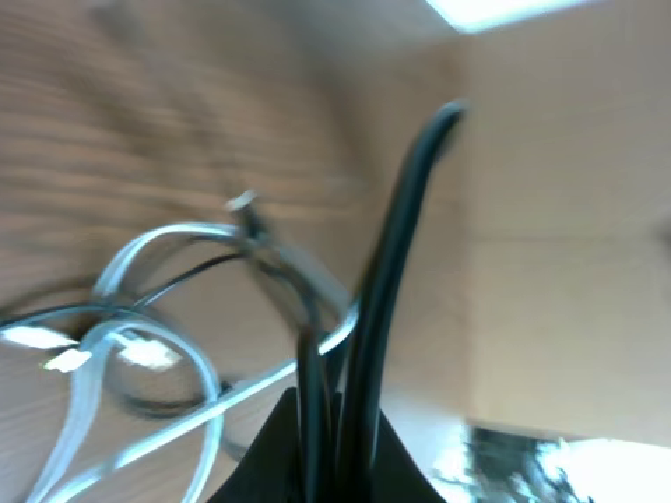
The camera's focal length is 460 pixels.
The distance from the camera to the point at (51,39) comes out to 0.247 m.
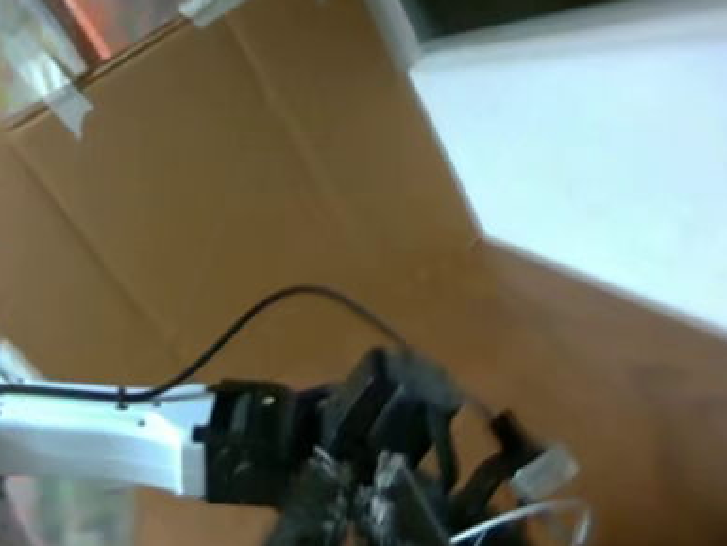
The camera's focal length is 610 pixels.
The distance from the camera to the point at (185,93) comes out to 0.973 m.
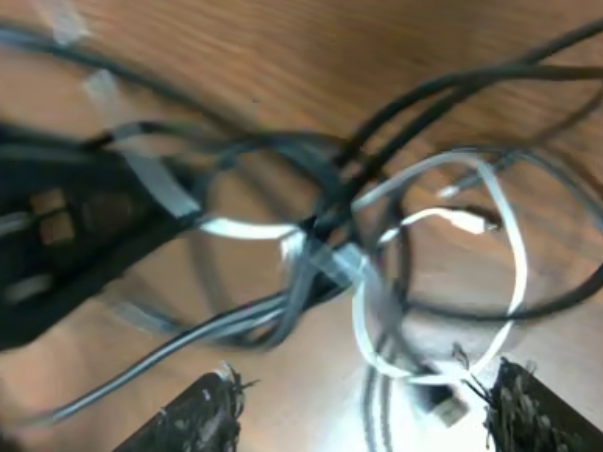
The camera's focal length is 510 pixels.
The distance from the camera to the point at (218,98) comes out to 0.407 m.
